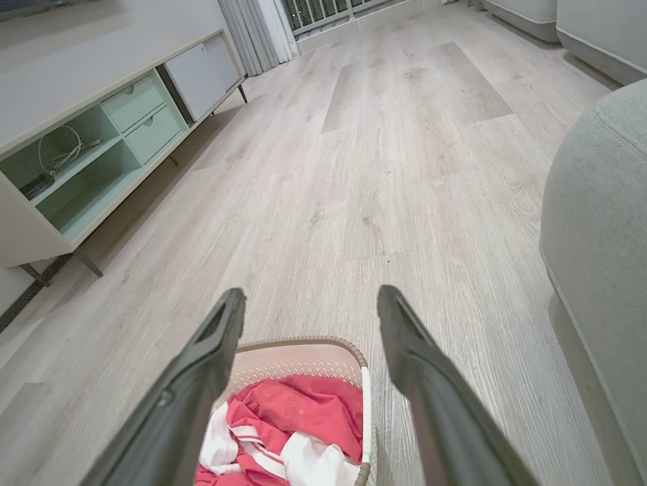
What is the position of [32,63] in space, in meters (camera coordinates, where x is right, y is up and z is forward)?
(-1.299, 0.801, 1.394)

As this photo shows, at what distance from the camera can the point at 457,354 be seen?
0.59m

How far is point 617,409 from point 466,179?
71.3cm

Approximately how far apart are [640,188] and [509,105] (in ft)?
3.58

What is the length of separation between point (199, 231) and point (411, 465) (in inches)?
41.89

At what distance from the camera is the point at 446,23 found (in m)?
2.59

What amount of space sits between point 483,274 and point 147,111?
1.64m

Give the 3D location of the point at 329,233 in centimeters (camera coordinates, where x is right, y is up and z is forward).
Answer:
(1.8, 2.7, 98.8)

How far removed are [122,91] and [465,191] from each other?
150.2cm

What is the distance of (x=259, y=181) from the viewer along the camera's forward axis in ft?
4.72

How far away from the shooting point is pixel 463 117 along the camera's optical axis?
1278 millimetres

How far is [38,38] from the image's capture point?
143.9 centimetres

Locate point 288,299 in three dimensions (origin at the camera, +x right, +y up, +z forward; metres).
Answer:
(-0.086, -0.140, 0.830)

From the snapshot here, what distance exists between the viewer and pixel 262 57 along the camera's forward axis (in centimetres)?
367.6

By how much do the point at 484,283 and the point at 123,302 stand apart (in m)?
1.06

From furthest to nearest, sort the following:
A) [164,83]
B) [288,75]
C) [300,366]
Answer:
[288,75], [164,83], [300,366]

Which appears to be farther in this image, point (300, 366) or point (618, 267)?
point (300, 366)

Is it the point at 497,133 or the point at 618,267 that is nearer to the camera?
the point at 618,267

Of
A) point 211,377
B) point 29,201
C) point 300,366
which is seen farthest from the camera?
point 29,201

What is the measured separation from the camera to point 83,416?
0.75 metres

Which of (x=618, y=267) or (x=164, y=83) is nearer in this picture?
(x=618, y=267)

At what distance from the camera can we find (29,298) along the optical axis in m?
1.31

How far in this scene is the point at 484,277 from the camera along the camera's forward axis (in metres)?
0.69
